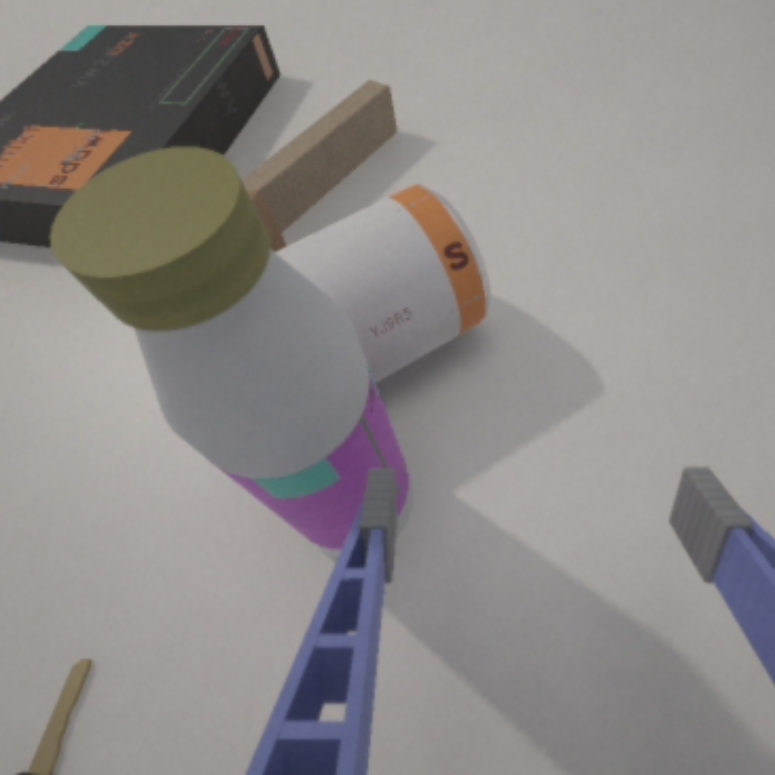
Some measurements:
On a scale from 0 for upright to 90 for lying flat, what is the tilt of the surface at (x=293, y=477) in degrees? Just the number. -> 0
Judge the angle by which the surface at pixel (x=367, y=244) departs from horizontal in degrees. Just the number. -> 9
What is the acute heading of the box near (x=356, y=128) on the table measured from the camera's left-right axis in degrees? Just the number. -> 51
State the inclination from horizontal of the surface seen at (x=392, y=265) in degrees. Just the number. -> 30
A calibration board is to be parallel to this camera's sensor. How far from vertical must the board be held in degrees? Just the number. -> 58
